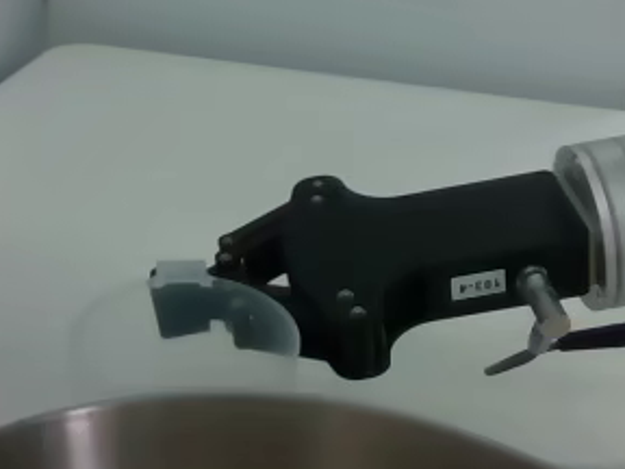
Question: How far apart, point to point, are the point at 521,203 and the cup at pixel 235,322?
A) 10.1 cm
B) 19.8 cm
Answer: A

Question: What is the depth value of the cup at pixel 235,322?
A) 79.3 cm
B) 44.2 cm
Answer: B

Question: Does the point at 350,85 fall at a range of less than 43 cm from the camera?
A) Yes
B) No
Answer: B

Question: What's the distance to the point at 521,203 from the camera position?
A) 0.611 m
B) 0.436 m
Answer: B

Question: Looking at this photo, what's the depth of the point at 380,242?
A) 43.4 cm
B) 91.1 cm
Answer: A

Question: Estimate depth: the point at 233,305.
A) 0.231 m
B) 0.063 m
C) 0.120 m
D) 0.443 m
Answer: D

